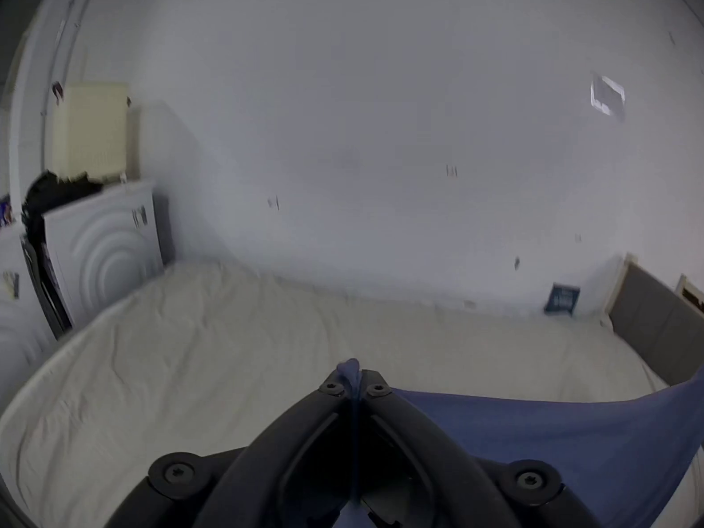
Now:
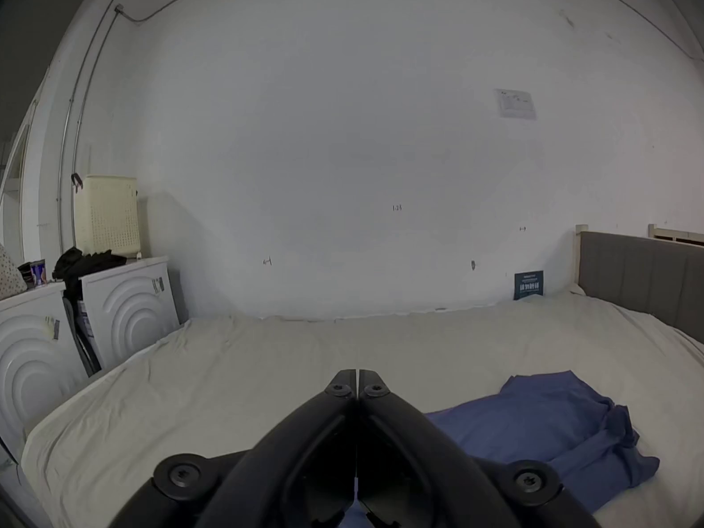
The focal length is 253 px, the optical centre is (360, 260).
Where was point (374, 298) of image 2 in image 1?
[396, 274]
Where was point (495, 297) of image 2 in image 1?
[528, 305]
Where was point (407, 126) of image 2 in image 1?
[487, 76]
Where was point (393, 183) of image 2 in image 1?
[454, 141]
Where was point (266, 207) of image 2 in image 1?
[283, 135]
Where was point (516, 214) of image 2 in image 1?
[577, 220]
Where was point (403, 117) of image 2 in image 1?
[485, 64]
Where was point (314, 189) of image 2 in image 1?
[351, 124]
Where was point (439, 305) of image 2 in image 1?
[467, 297]
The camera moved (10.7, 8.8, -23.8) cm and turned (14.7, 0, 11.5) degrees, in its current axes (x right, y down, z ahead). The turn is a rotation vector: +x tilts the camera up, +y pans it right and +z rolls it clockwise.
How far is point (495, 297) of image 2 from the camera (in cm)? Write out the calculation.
Same point in image 1: (528, 305)
Lens distortion: too large to triangulate
Depth by eye ~ 111.1 cm
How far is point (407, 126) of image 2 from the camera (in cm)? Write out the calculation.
Same point in image 1: (487, 76)
Lens distortion: too large to triangulate
Depth by eye ~ 103.8 cm
